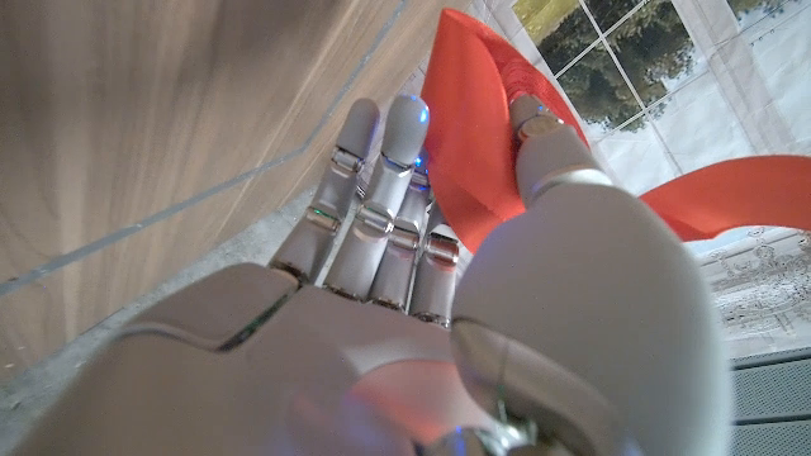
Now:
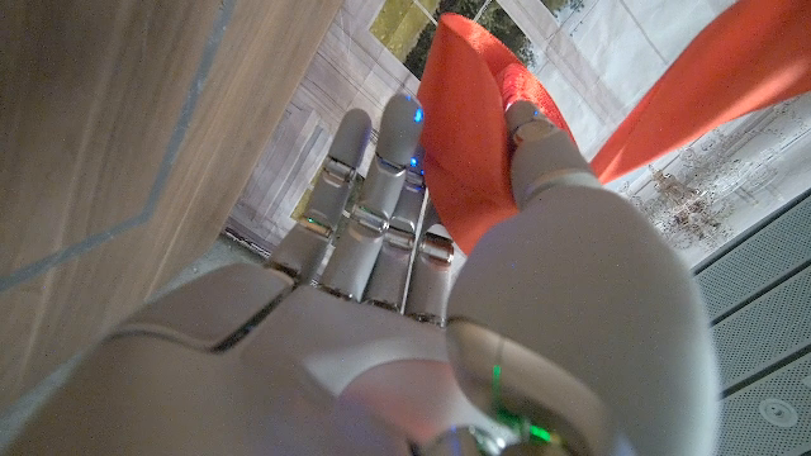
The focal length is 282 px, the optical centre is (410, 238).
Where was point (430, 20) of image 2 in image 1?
[580, 5]
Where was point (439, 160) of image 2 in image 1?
moved
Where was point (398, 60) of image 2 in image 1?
[532, 42]
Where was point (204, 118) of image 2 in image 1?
[359, 82]
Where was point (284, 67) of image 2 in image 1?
[425, 39]
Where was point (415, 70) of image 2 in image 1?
[547, 55]
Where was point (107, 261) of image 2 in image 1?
[273, 178]
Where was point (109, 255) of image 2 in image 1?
[275, 174]
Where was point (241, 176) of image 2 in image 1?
hidden
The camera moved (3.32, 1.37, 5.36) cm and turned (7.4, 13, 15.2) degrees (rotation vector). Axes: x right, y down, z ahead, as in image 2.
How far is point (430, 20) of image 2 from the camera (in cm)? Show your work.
Same point in image 1: (580, 5)
Lens distortion: small, but non-square pixels can throw off triangulation
Depth ≈ 45.0 cm
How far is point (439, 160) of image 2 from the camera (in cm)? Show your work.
Same point in image 1: it moved, so can't triangulate
Depth ≈ 11.3 cm
